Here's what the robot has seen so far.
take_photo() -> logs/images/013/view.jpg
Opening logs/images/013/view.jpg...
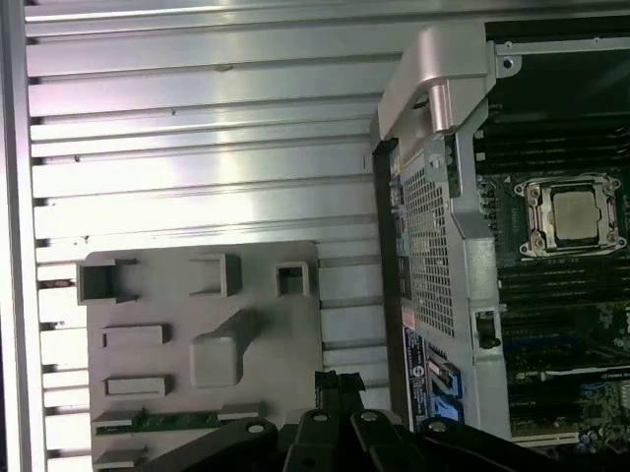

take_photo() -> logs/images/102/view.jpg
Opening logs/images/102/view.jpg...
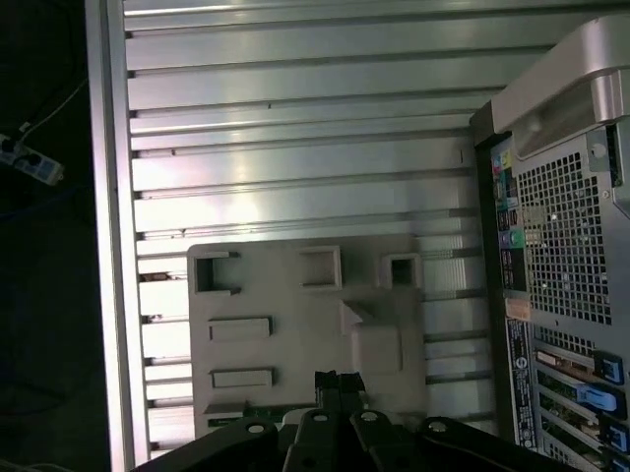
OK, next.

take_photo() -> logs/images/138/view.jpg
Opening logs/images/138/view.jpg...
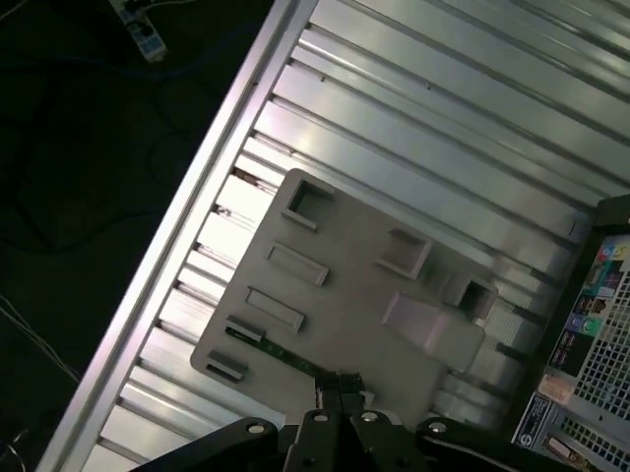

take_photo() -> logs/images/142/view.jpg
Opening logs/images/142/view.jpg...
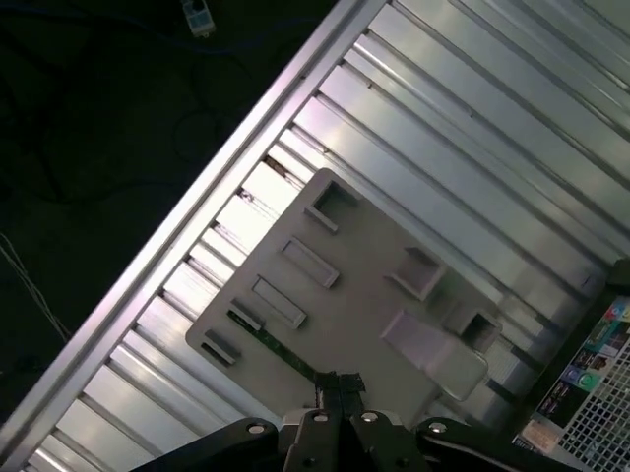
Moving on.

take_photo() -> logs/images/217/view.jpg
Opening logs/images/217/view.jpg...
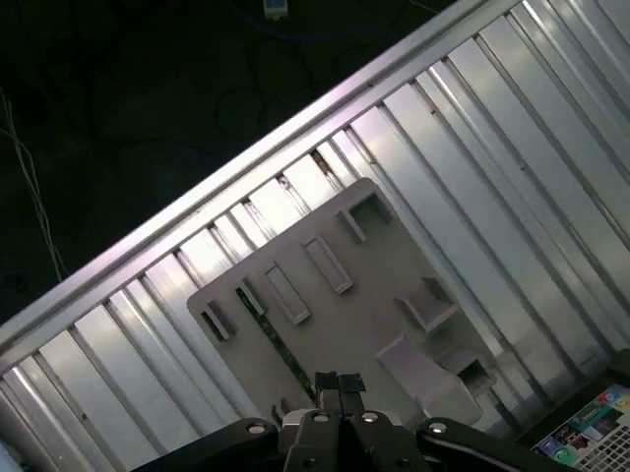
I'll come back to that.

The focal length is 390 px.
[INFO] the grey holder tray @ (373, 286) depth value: 360 mm
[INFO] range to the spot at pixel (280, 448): 109 mm
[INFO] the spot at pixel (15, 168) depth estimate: 1173 mm
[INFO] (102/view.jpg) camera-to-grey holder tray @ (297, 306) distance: 363 mm
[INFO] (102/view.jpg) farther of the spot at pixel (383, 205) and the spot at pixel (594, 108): The spot at pixel (383, 205)
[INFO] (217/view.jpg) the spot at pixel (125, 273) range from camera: 361 mm
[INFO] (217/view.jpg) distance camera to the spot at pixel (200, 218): 365 mm
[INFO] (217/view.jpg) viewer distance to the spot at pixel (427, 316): 339 mm
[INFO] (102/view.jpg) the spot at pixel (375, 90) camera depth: 380 mm
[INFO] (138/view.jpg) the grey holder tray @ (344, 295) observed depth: 359 mm
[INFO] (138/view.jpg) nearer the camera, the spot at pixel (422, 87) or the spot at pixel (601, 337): The spot at pixel (601, 337)
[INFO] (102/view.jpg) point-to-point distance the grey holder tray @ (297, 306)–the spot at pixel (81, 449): 1193 mm
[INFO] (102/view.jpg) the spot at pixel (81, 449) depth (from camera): 1158 mm
